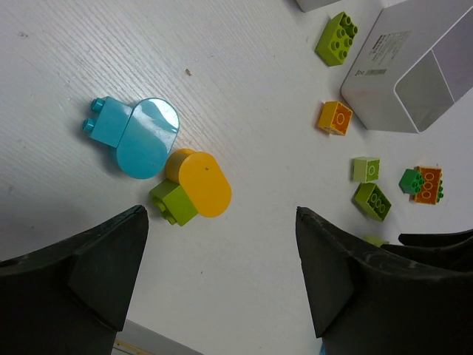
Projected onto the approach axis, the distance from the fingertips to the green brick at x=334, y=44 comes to 24 centimeters.
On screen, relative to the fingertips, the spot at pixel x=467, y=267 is lower.
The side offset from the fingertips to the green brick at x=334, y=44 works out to 12 centimeters right.
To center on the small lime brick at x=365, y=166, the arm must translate right.
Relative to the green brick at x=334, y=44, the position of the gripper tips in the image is lower.
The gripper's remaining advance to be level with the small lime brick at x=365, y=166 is 18 centimeters.
